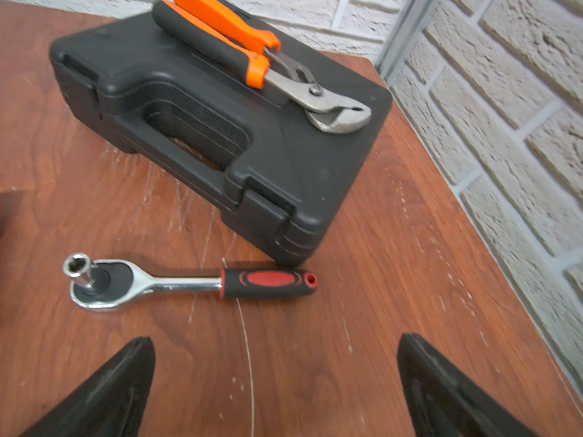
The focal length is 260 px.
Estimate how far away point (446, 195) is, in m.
0.288
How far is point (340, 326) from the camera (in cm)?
18.1
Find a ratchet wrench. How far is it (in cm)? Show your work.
Position in the image: (107, 282)
Edges: (71, 280), (295, 297)
Size in pixels = √((295 - 71)² + (297 - 280)²) = 225 px
True size ≈ 12.1 cm
Distance from the camera = focal length · true size / size in pixels = 260 · 12.1 / 225 = 14.0 cm
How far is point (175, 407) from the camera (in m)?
0.134
